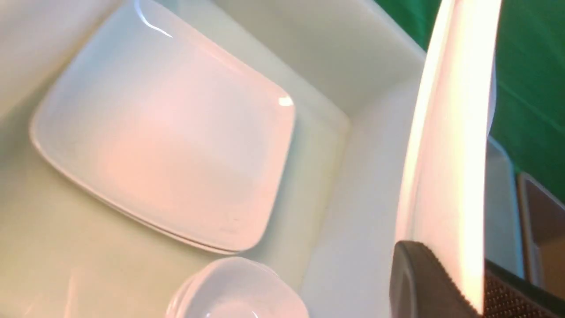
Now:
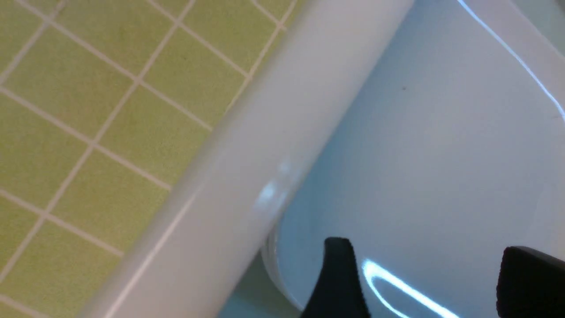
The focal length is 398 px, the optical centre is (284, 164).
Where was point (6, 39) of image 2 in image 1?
out of view
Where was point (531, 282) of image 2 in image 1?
on the gripper
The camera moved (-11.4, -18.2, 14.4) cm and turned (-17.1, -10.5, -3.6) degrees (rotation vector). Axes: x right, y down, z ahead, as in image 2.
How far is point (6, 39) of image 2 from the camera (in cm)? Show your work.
Same point in image 1: out of view, so can't triangulate
Estimated depth ≈ 18.5 cm
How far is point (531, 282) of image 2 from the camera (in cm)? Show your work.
Same point in image 1: it moves with the camera, so can't triangulate
Estimated depth ≈ 9.8 cm
